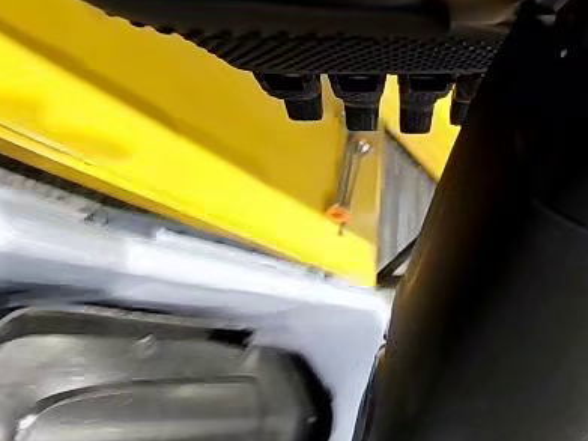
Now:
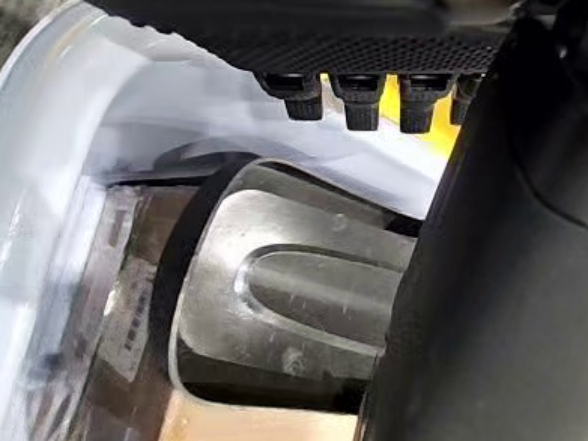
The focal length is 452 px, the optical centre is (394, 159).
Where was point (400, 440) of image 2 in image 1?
on the gripper
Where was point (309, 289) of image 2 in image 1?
[113, 433]
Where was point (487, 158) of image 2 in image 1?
on the gripper
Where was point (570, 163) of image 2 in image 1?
on the gripper
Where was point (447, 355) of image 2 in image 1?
on the gripper
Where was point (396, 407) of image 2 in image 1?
on the gripper
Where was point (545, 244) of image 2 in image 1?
on the gripper
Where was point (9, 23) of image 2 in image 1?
out of view
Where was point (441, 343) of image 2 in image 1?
on the gripper
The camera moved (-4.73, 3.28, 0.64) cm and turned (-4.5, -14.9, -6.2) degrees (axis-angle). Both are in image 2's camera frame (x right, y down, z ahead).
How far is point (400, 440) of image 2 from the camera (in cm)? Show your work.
In image 1: it moves with the camera, so can't triangulate
Depth by eye ~ 6.8 cm
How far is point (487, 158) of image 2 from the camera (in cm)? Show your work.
In image 1: it moves with the camera, so can't triangulate
Depth by eye ~ 5.5 cm
